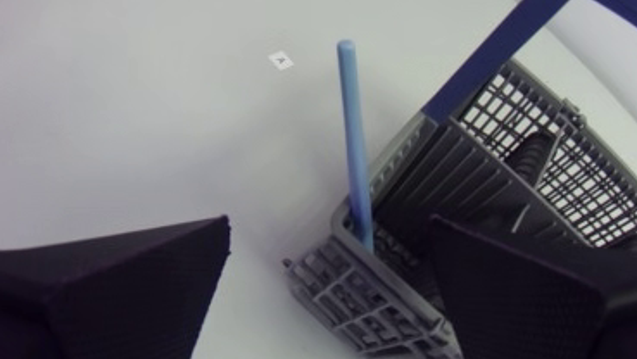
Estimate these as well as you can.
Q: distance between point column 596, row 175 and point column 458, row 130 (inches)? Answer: 4.0
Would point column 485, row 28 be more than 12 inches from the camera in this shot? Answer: Yes
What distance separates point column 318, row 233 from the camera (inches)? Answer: 9.9
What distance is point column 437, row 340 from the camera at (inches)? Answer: 4.7
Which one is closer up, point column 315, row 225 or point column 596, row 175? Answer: point column 596, row 175
